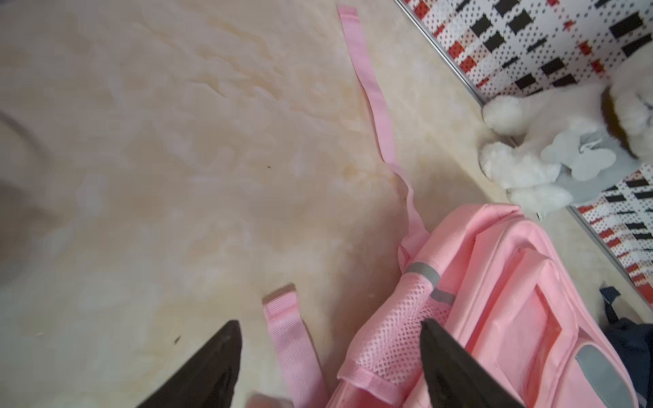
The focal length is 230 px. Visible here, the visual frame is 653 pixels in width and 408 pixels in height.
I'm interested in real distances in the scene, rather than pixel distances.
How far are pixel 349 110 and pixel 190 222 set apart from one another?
18.0cm

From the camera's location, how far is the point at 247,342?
6.45 inches

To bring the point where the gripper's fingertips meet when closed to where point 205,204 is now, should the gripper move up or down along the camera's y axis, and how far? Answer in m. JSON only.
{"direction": "up", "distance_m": 0.049}

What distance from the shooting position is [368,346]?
0.14 m

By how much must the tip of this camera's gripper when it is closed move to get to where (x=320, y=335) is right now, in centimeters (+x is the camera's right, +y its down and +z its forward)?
(-0.7, 5.1, 9.0)

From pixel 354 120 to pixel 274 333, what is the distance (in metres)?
0.20

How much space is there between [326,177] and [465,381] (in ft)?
0.57

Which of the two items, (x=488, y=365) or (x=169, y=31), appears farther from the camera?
(x=169, y=31)

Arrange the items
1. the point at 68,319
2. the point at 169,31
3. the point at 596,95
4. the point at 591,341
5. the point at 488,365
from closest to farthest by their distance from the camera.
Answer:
the point at 68,319, the point at 488,365, the point at 169,31, the point at 591,341, the point at 596,95

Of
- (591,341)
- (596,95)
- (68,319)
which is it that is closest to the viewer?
(68,319)

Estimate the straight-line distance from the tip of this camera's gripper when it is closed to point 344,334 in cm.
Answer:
11.4

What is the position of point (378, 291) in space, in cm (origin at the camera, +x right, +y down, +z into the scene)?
(4.7, 7.9, 21.5)

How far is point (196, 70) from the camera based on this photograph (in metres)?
0.19

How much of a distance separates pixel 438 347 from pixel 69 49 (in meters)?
0.27

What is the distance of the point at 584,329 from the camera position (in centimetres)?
22.8

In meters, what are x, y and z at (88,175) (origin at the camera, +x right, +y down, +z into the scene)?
(-0.153, -0.016, 0.146)

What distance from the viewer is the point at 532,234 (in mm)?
208

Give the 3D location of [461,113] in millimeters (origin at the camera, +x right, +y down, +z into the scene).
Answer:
(193, -120, 334)

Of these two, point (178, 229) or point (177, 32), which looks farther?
point (177, 32)

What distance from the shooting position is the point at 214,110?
0.19 meters

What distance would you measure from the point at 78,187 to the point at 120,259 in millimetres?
49

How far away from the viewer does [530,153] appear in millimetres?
281

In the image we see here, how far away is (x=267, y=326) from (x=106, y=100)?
0.19 m

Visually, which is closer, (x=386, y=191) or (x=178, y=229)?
(x=178, y=229)

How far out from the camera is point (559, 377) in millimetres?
201

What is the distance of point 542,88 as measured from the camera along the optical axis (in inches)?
13.80

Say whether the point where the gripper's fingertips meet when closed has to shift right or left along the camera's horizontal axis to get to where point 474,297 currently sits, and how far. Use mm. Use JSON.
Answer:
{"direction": "right", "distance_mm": 107}
